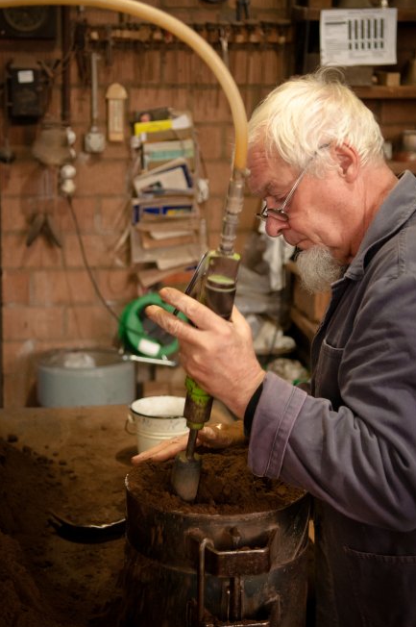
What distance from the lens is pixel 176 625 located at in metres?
1.47

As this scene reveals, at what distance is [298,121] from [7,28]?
9.45 ft

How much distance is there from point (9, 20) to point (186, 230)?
1.32 meters

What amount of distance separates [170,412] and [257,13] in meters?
2.59

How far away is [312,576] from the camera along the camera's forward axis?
6.34 feet

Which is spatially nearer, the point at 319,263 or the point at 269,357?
the point at 319,263

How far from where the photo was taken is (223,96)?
14.3 ft

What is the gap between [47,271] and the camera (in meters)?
4.38

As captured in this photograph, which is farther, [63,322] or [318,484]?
[63,322]

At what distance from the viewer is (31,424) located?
265 cm

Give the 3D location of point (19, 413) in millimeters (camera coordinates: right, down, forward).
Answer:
(-613, 327, 2741)

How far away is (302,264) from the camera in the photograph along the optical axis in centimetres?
178

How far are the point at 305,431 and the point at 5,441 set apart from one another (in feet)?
4.25

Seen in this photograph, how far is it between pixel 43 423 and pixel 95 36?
88.3 inches

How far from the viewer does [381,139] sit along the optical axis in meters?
1.67

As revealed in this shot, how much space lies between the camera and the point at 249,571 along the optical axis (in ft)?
4.65

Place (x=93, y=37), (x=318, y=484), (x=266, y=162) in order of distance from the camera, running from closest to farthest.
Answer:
(x=318, y=484)
(x=266, y=162)
(x=93, y=37)

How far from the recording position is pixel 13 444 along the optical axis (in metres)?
2.45

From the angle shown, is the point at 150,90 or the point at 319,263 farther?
the point at 150,90

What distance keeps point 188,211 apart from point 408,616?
305 centimetres

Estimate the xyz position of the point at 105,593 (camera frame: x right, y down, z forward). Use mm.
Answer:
(-213, 580, 1744)

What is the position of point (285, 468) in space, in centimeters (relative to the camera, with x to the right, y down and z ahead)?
(13, 26, 140)

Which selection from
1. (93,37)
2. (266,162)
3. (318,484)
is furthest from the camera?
(93,37)
